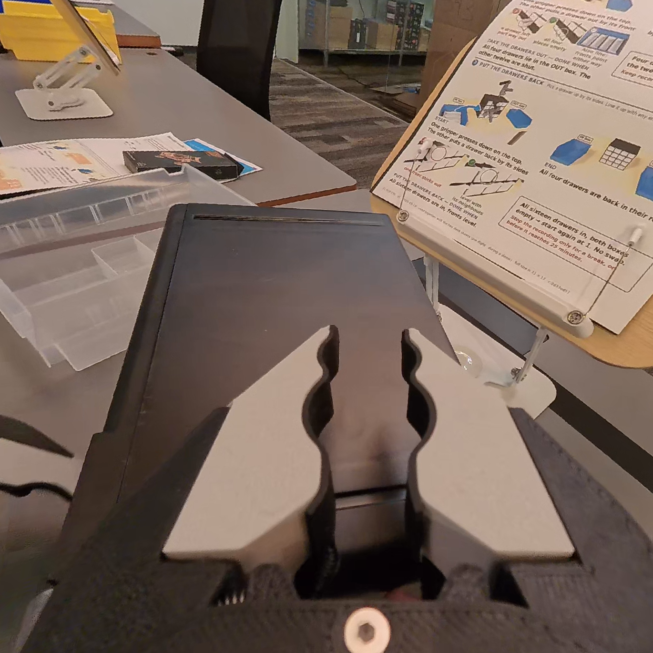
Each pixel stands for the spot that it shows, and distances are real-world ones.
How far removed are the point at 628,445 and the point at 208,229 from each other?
49.1 cm

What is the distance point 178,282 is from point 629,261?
33.3cm

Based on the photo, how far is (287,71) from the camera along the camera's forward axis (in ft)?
15.34

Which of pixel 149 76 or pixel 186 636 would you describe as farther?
pixel 149 76

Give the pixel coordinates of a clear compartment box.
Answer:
(63, 267)

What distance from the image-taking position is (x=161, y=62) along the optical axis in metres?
1.47

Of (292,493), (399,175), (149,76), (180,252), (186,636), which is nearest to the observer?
(186,636)

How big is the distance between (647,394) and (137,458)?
58.8cm

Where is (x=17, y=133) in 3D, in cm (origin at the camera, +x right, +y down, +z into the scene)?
(-62.6, -38.6, 93.0)

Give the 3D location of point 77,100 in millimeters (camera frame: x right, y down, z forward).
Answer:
(-593, -538, 1091)

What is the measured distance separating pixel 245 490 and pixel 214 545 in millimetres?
11

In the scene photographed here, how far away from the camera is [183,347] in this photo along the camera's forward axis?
0.19 meters

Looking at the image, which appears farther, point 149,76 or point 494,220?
point 149,76

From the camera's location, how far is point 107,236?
1.973ft

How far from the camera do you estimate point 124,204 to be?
1.969 ft

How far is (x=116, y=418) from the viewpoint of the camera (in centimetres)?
16.0

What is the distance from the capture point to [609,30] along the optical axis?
1.169 feet

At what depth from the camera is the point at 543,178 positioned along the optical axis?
34.5cm
